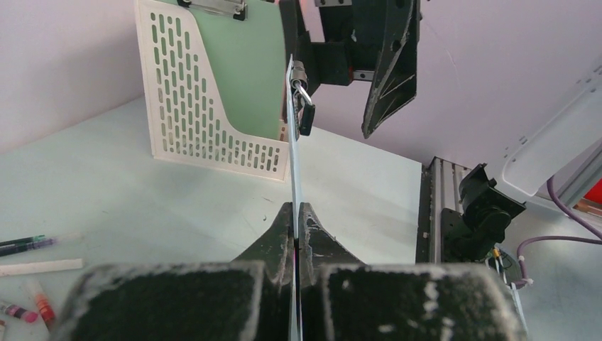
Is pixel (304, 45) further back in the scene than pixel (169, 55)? No.
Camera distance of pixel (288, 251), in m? 0.086 m.
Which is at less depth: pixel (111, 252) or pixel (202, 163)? Pixel (111, 252).
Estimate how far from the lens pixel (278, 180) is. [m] 0.587 m.
